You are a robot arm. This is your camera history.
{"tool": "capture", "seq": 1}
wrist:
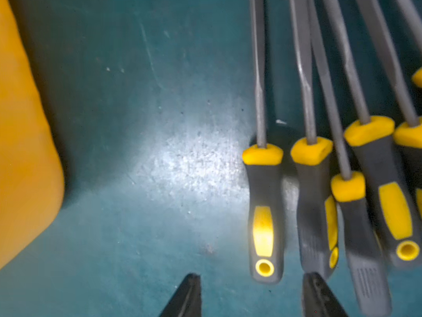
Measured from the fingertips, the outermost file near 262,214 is 3cm away.
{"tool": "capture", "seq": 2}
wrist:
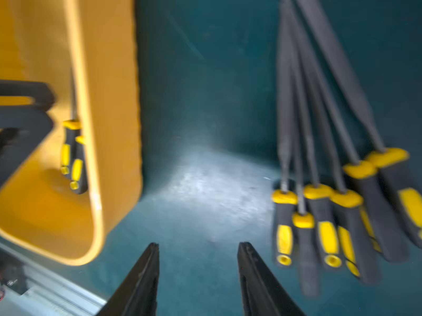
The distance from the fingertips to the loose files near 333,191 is 11cm.
